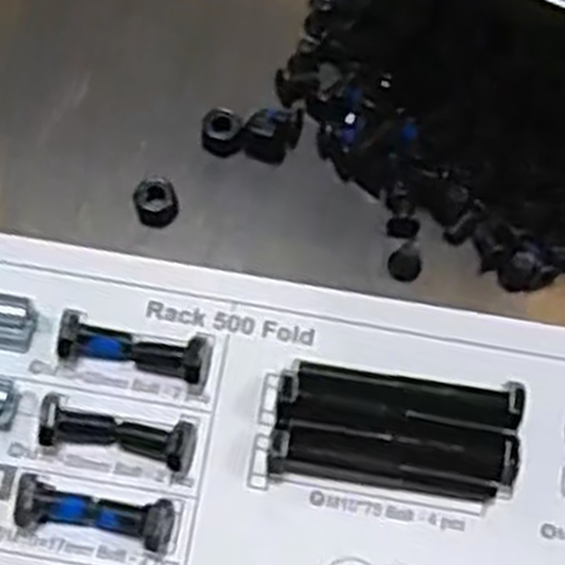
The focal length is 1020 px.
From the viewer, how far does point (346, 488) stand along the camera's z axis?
35.7cm

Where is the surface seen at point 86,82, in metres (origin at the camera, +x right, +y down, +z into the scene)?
(-0.079, -0.081, 0.415)

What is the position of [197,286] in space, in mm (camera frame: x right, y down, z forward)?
(-32, 1, 384)

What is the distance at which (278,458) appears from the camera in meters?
0.35

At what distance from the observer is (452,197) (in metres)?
0.39

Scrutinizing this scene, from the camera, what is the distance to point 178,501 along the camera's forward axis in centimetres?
34.9

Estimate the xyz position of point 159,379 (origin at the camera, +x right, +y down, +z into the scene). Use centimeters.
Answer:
(-4.4, 3.5, 36.8)

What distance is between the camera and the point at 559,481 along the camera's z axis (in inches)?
14.31

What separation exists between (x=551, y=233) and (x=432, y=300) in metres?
0.05

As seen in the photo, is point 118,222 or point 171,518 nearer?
point 171,518

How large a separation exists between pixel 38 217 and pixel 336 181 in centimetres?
11.7

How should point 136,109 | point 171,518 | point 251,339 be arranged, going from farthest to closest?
1. point 136,109
2. point 251,339
3. point 171,518

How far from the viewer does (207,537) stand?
34.7 centimetres

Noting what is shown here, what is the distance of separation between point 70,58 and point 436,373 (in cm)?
19.4

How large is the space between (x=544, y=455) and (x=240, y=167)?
6.26 inches

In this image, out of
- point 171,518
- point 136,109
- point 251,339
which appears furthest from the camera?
point 136,109

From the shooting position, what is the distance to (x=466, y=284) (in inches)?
15.50

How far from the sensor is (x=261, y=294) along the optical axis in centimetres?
38.4

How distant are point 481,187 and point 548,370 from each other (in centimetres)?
7.3

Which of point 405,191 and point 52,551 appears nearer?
point 52,551

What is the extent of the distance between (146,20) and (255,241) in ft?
0.36

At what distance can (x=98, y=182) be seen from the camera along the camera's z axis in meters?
0.40
